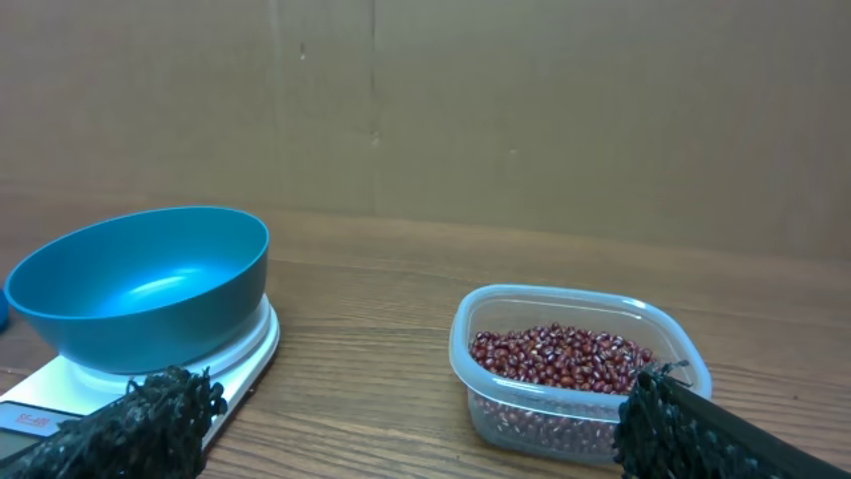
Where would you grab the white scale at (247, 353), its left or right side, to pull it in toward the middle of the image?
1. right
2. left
1
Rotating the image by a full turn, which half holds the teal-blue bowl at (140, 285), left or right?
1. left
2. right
1
